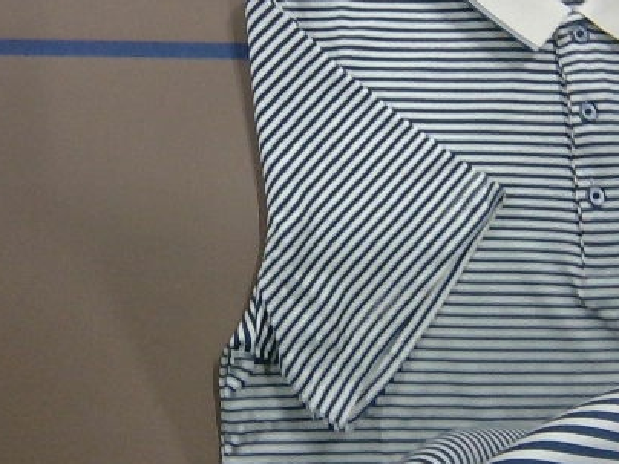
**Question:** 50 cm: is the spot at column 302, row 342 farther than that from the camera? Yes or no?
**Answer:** No.

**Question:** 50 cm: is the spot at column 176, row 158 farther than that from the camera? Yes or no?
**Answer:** No.

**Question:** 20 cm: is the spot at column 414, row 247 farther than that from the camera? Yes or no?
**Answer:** Yes.

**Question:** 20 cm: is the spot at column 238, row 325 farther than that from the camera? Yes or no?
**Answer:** Yes.

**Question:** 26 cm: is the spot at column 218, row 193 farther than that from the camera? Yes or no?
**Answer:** Yes.

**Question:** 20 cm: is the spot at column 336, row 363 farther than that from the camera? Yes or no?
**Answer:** Yes.

